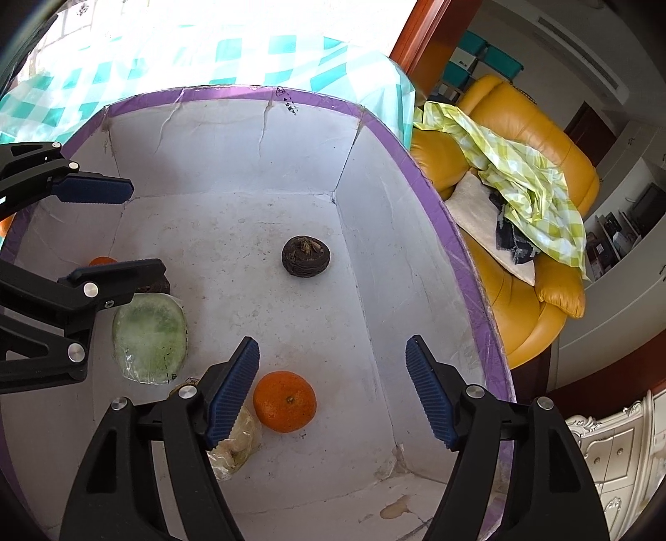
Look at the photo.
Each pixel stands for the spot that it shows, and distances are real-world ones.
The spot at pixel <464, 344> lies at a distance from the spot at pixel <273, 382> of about 10.9 centimeters.
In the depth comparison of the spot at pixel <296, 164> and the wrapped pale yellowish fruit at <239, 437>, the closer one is the wrapped pale yellowish fruit at <239, 437>.
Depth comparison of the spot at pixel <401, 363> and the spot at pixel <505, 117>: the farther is the spot at pixel <505, 117>.
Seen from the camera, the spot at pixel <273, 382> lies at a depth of 14.1 centimeters.
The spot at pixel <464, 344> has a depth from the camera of 11.5 centimeters.
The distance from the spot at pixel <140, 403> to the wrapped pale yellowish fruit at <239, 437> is 8.7 centimeters.
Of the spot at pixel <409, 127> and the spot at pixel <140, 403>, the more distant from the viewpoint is the spot at pixel <409, 127>.
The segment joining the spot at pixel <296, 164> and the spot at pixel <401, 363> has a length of 20.8 centimeters.
